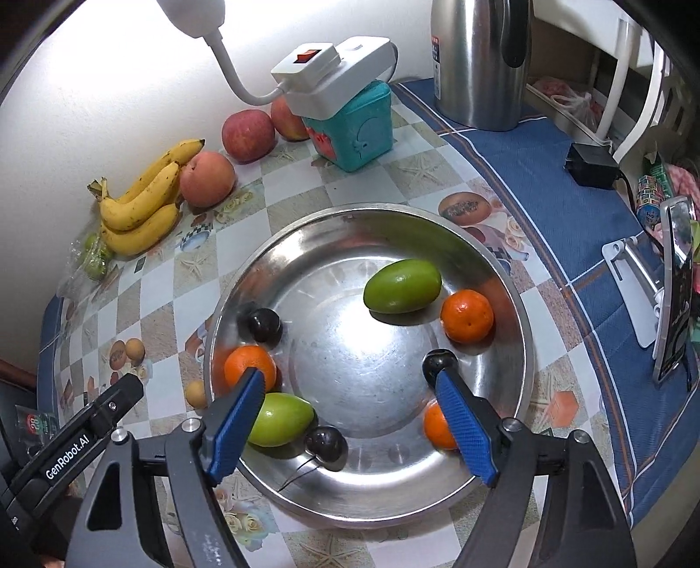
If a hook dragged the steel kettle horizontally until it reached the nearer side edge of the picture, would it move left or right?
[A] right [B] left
[A]
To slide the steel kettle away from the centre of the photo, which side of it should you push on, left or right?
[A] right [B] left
[B]
